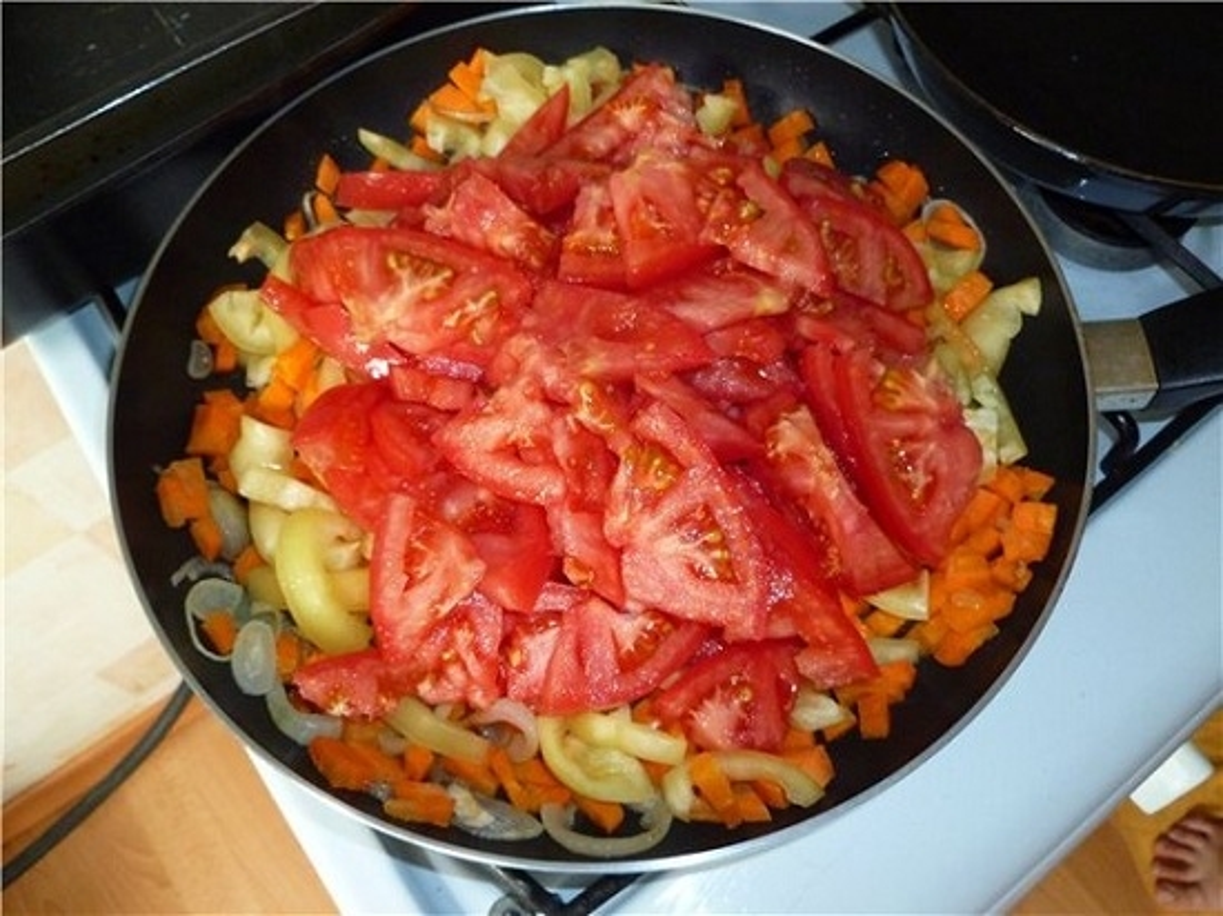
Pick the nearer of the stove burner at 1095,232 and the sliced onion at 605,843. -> the sliced onion
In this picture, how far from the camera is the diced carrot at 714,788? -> 55.2 cm
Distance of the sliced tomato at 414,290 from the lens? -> 59.0 cm
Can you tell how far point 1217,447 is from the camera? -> 62.5 cm
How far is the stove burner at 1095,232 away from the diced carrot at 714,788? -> 22.7 cm
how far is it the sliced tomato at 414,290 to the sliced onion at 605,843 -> 16.6 cm
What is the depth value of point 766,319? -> 58.7 cm
